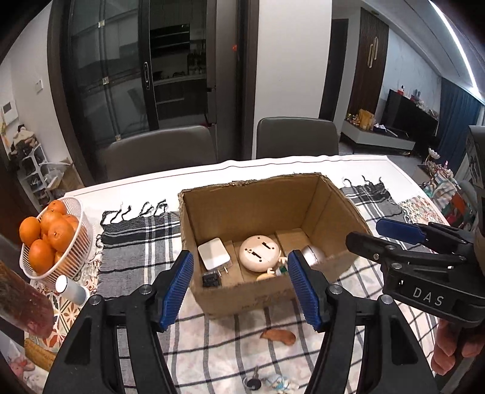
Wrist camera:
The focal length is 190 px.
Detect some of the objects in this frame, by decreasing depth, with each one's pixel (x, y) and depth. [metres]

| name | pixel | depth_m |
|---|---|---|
| black chair | [277, 137] | 0.636 |
| black chair | [163, 150] | 0.538 |
| cardboard box | [297, 211] | 0.350 |
| white power adapter | [213, 254] | 0.311 |
| white power adapter | [257, 253] | 0.310 |
| black plug | [210, 279] | 0.283 |

